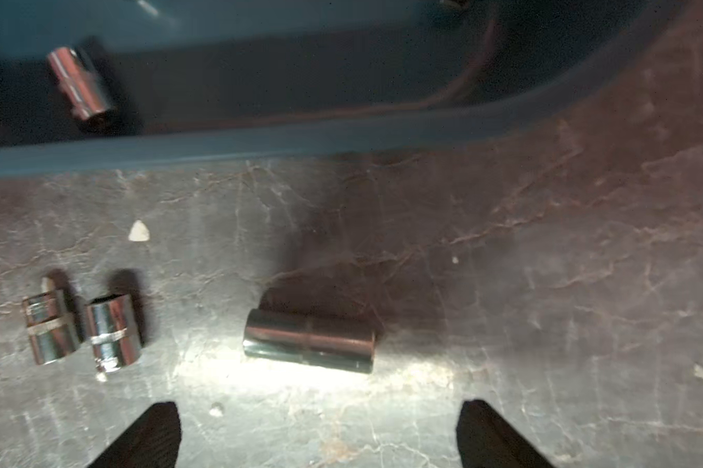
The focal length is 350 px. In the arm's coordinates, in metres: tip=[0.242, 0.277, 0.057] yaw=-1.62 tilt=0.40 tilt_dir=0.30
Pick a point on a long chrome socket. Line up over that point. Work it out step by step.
Long chrome socket: pixel (310, 343)
Where the gripper would land: (327, 361)
Gap right in the image ≈ -0.007 m
Gap up in the image ≈ 0.006 m
Image right, in the arm's axes = (cos(yaw), sin(yaw)) = (cos(-1.62), sin(-1.62)) = (-0.049, -0.999)
Image up, in the arm's axes = (-sin(yaw), cos(yaw)) = (0.999, -0.049)
Move = gap right × image right + gap up × image up = -0.007 × (-0.049, -0.999) + 0.006 × (0.999, -0.049) = (0.006, 0.007) m
Target = tip + move = (0.242, 0.277) + (0.006, 0.007) = (0.248, 0.284) m
Length of the move = √(0.006² + 0.007²) = 0.009 m
Lined up to begin with (within 0.02 m)? 0.009 < 0.02, so yes
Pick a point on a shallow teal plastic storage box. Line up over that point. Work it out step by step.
Shallow teal plastic storage box: pixel (198, 148)
Where the gripper would land: (327, 361)
Gap right in the image ≈ -0.021 m
Gap up in the image ≈ 0.067 m
Image right, in the arm's axes = (cos(yaw), sin(yaw)) = (cos(-1.62), sin(-1.62)) = (-0.049, -0.999)
Image up, in the arm's axes = (-sin(yaw), cos(yaw)) = (0.999, -0.049)
Move = gap right × image right + gap up × image up = -0.021 × (-0.049, -0.999) + 0.067 × (0.999, -0.049) = (0.068, 0.018) m
Target = tip + move = (0.242, 0.277) + (0.068, 0.018) = (0.310, 0.295) m
Length of the move = √(0.068² + 0.018²) = 0.070 m
Lined up to begin with (within 0.02 m)? 0.070 ≥ 0.02, so no
